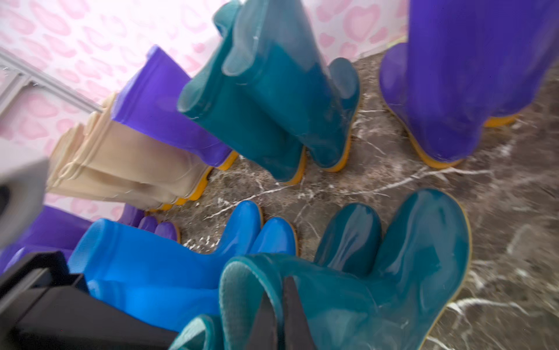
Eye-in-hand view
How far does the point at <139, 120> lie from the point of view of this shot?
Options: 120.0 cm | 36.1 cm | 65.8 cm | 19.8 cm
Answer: 36.1 cm
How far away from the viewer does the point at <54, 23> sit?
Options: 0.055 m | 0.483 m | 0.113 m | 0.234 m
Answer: 0.483 m
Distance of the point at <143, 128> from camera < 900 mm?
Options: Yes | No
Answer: Yes
